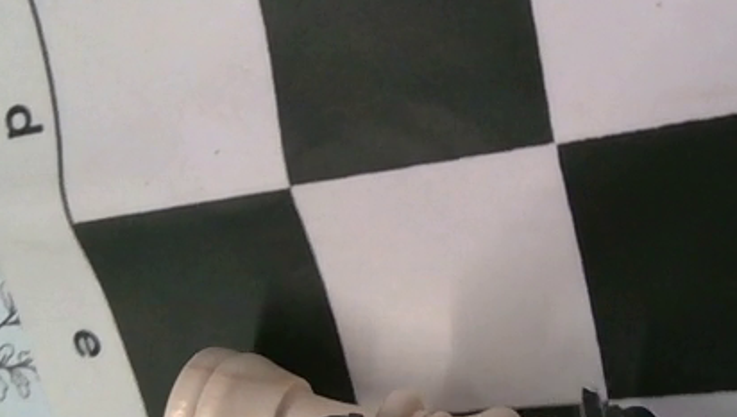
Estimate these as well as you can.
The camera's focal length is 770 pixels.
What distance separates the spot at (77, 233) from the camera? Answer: Roughly 129 millimetres.
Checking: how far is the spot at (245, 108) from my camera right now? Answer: Roughly 113 millimetres.
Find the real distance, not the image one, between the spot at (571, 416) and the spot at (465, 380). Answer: Roughly 16 millimetres.
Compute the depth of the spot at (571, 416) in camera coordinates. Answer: Roughly 105 millimetres.
